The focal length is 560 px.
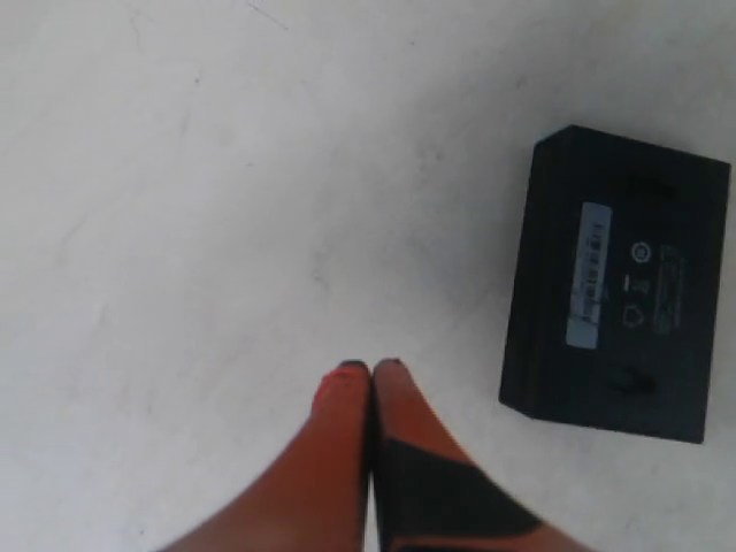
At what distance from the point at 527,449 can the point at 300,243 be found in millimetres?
93

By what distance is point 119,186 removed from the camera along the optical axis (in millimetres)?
160

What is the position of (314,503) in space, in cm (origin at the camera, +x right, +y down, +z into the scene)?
(-0.6, 3.0, 6.8)

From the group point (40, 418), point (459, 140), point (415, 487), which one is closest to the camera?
point (415, 487)

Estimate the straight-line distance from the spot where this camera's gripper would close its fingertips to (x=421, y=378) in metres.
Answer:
0.053

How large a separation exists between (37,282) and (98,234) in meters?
0.020

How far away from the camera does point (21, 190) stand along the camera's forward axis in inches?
6.11

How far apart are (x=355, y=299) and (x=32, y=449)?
94 millimetres

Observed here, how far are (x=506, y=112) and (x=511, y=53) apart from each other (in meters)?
0.019

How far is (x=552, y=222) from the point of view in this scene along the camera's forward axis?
0.160 m

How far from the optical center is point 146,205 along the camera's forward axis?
0.526 feet

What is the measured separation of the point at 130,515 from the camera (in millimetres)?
153

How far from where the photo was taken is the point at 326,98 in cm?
17.2

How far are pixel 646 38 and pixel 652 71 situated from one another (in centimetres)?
1.2

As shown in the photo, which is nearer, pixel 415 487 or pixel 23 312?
pixel 415 487

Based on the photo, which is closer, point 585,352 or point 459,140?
point 585,352

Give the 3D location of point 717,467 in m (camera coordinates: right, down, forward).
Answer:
(0.113, 0.070, 0.184)

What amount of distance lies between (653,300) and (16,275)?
0.174 meters

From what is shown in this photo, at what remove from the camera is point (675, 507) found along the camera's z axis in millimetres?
181

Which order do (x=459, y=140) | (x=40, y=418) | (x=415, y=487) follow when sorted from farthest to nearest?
1. (x=459, y=140)
2. (x=40, y=418)
3. (x=415, y=487)

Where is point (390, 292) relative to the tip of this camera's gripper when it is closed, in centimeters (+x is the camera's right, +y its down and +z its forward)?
(0.6, -1.9, 5.0)

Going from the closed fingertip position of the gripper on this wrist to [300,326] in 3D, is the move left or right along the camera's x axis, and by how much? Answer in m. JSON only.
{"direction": "left", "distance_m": 0.021}

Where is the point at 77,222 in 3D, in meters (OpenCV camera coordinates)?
(-0.079, -0.008, 0.157)

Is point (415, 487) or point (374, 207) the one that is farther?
point (374, 207)

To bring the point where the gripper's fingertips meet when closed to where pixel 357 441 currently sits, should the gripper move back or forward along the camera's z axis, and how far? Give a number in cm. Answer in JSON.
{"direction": "back", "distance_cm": 3.5}

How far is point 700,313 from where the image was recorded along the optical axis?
6.37 inches

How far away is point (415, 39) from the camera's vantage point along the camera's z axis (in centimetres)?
17.8
